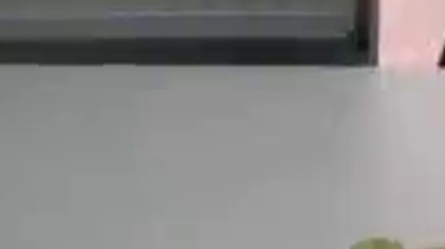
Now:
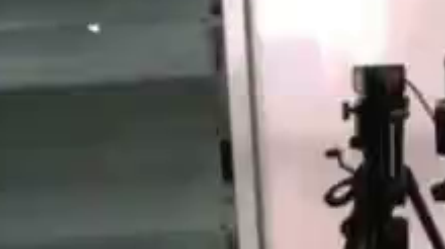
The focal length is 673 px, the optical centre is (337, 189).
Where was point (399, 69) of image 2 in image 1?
out of view
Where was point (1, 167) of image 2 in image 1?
out of view
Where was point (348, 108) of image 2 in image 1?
out of view
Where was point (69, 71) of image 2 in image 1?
out of view
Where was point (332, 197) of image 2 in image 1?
out of view
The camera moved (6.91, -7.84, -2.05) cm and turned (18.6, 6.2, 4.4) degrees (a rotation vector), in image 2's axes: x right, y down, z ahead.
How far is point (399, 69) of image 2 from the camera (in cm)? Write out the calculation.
In image 1: out of view, so can't triangulate
Depth ~ 106.3 cm
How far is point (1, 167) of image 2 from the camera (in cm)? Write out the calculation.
In image 1: out of view, so can't triangulate
Depth ~ 136.0 cm
